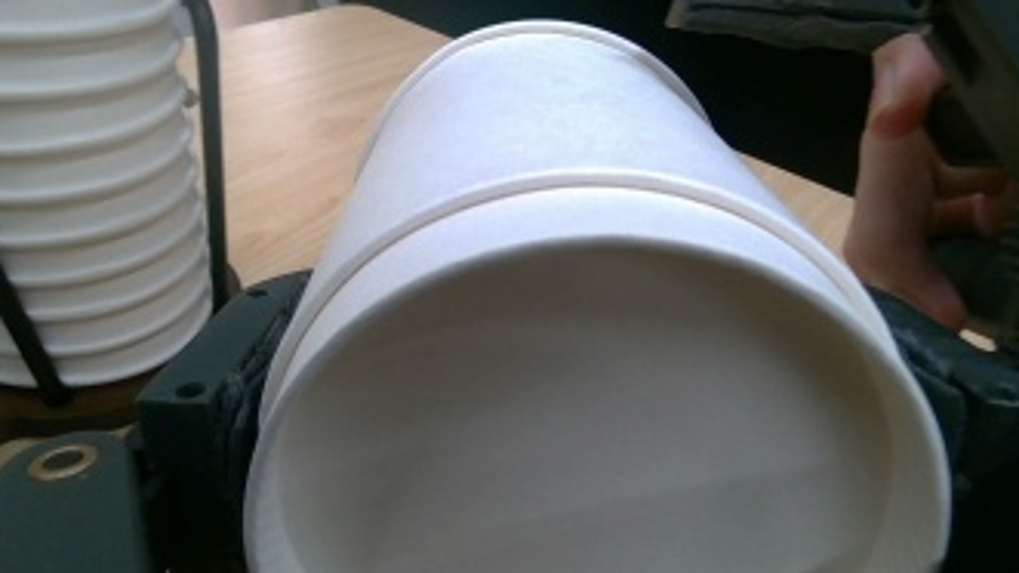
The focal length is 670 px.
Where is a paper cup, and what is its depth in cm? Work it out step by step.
Position in the image: (598, 466)
Edge pixels: (281, 349), (891, 349)
Size in the image = 891 - 281 = 610 px
Actual size ≈ 5.7 cm
Distance = focal length · actual size / size in the image = 670 · 5.7 / 610 = 6.3 cm
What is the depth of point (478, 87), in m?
0.091
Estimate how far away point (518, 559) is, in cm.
7.2
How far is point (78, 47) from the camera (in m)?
0.164
